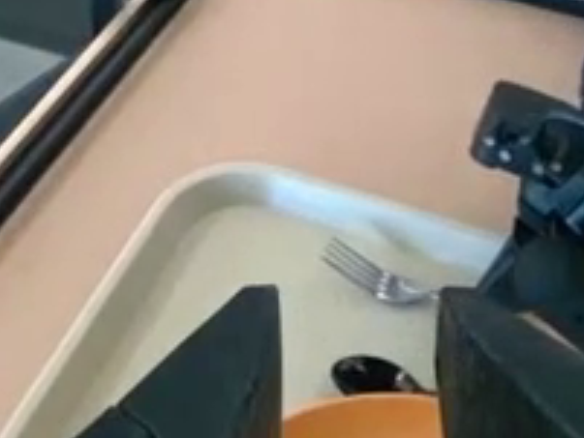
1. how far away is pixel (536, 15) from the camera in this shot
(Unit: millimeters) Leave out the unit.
812
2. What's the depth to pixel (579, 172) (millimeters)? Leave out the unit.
485
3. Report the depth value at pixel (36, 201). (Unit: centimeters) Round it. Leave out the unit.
65
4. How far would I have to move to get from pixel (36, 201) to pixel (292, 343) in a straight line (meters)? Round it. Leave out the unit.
0.21
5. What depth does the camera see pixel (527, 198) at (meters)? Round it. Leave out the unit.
0.51
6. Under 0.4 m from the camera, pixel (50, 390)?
No.
